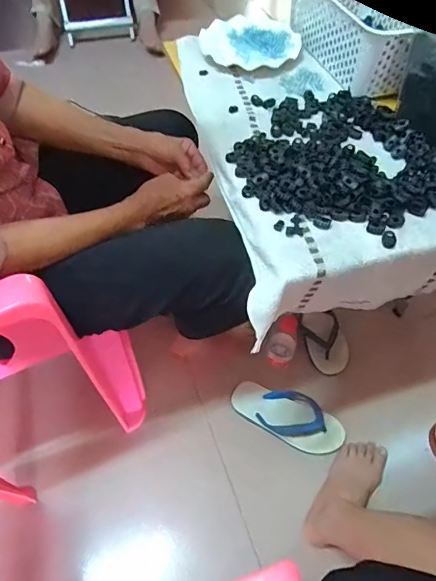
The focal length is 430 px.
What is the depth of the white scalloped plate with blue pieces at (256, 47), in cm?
78.4
